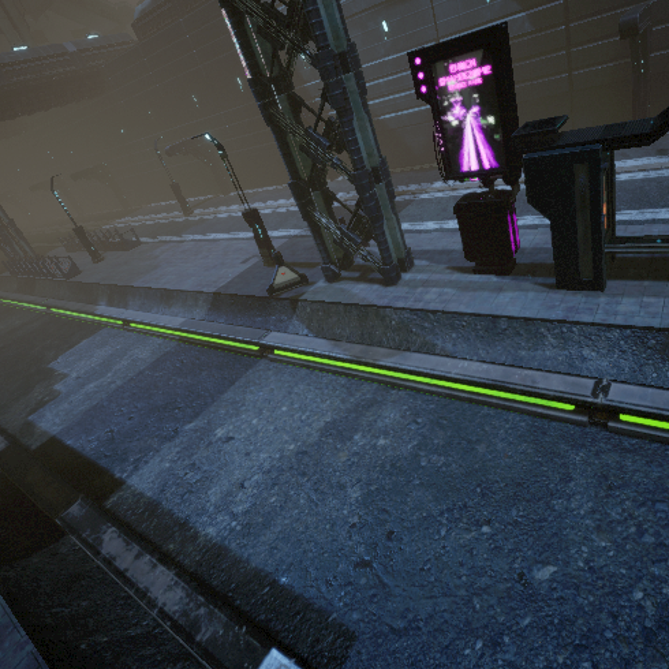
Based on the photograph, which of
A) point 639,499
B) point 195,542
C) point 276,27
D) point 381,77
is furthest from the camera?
point 381,77

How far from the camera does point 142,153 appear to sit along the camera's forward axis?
41.9 metres

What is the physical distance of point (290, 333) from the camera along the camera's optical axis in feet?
46.7

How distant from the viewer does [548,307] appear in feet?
33.3

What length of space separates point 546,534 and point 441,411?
355cm

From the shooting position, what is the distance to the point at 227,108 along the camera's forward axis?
3257 centimetres

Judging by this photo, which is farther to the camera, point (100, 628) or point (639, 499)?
point (100, 628)

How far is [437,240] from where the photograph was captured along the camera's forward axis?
1551cm

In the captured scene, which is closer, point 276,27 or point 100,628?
point 100,628

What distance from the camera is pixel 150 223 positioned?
3707 cm

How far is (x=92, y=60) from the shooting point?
3749 centimetres

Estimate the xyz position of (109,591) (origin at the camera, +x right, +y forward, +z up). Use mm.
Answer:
(-4361, 9328, -5041)

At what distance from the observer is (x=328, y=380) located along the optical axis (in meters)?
12.7

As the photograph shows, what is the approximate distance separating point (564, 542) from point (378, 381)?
5.83 meters

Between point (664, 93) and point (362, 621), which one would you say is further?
point (664, 93)

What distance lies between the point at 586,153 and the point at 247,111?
91.8ft

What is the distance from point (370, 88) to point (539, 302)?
19.5 meters

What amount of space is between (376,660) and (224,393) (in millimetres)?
8885

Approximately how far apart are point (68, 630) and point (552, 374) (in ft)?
33.5

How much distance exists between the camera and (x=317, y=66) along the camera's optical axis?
10.7 meters

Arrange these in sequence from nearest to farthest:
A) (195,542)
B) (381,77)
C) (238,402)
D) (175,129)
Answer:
1. (195,542)
2. (238,402)
3. (381,77)
4. (175,129)

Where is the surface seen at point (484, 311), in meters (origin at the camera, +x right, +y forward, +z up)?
(3.89, 10.93, 0.60)

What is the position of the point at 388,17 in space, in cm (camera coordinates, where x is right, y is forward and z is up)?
(283, 2163, 1643)
